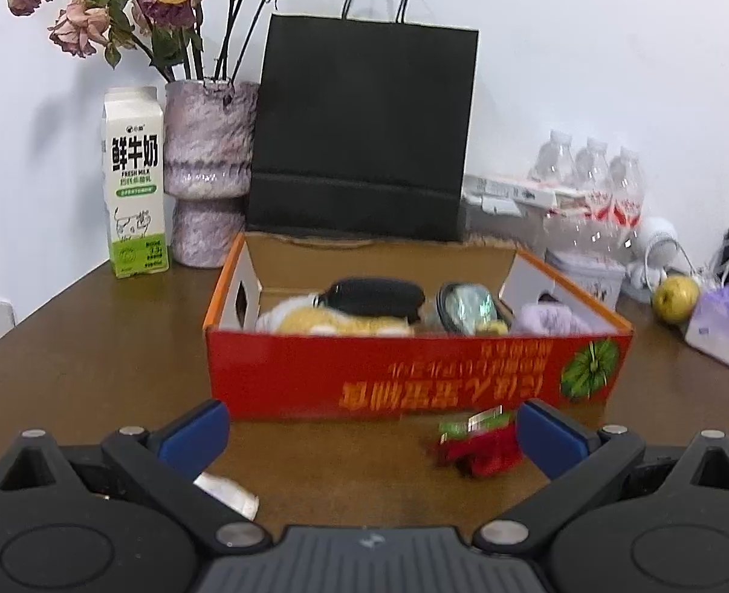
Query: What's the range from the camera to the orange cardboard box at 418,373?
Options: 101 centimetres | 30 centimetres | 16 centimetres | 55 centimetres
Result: 30 centimetres
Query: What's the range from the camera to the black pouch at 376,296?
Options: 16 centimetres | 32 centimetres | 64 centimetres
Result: 32 centimetres
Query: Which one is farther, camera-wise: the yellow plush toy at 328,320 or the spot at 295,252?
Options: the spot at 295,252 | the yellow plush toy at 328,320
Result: the spot at 295,252
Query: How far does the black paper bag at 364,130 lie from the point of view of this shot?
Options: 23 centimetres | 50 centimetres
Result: 50 centimetres
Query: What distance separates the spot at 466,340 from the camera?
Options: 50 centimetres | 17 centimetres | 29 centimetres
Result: 29 centimetres
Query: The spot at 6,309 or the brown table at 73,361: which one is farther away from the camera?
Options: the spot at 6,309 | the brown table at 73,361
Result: the spot at 6,309
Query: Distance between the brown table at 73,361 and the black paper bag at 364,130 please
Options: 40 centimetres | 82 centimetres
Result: 40 centimetres
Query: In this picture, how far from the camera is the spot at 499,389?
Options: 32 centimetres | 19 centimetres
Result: 32 centimetres
